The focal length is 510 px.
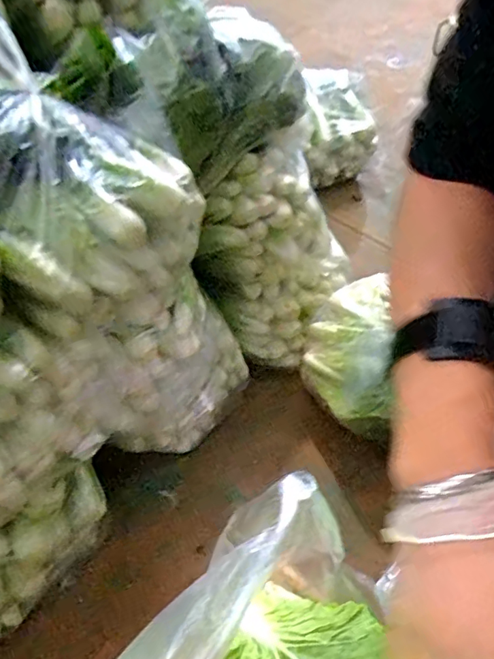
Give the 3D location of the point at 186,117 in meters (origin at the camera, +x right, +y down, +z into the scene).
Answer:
(-0.094, -0.329, 0.882)

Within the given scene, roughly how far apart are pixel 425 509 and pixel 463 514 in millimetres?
17

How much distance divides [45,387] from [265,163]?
2.013 feet

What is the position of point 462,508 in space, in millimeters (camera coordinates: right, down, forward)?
(98, 81, 215)

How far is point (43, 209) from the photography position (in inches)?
26.00

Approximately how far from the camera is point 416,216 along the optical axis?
0.30 m

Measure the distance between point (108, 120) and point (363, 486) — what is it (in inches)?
30.38

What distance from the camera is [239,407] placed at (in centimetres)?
104.3

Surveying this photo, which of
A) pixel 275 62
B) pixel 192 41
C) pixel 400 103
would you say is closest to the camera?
pixel 192 41

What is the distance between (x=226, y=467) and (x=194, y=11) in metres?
0.78

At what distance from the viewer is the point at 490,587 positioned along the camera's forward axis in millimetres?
195

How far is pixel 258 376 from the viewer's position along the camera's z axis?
41.96 inches

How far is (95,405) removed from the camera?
73.7 centimetres

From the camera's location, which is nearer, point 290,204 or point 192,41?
point 192,41

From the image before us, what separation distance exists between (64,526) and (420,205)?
72.5 centimetres

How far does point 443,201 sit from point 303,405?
2.649ft

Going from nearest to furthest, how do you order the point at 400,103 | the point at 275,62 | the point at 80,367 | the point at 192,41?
the point at 80,367 → the point at 192,41 → the point at 275,62 → the point at 400,103

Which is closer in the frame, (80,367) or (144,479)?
(80,367)

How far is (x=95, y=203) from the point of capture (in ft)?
2.21

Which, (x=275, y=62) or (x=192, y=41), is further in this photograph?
(x=275, y=62)

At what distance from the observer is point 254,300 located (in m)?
1.05

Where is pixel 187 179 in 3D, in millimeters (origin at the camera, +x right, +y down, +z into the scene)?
(-82, -206, 770)

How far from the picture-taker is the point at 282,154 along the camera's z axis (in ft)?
3.50
